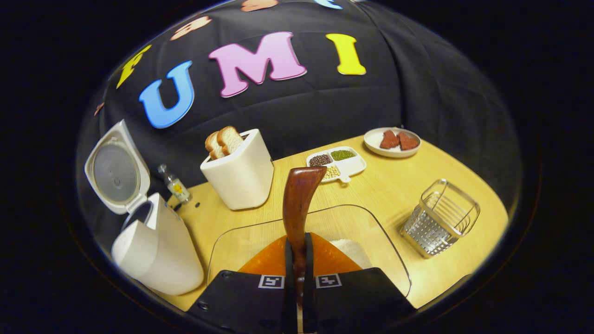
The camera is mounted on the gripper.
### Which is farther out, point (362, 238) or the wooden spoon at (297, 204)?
point (362, 238)

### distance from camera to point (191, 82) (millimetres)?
around 388 millimetres

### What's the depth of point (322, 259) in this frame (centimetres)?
around 8.8 centimetres

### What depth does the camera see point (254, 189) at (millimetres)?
around 329 millimetres

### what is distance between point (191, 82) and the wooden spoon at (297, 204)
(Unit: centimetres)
around 68.7 centimetres

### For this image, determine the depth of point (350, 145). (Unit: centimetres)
around 49.8 centimetres

